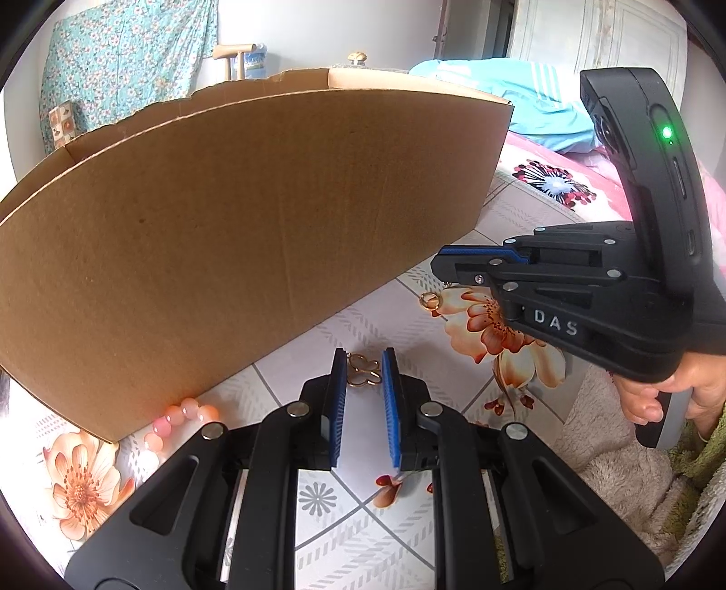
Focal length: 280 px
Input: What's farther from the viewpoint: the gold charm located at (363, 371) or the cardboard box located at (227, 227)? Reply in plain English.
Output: For the gold charm located at (363, 371) versus the cardboard box located at (227, 227), the deeper object is the gold charm.
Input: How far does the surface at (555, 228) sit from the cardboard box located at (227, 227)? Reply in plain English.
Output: The straight-line distance between the cardboard box located at (227, 227) and the surface at (555, 228) is 17 centimeters.
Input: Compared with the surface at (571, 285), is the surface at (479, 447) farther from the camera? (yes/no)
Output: no
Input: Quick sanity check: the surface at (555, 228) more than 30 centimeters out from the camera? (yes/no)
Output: no
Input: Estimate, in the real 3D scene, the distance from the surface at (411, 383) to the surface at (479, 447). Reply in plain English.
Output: The estimated distance from the surface at (479, 447) to the surface at (411, 383) is 4 centimeters.
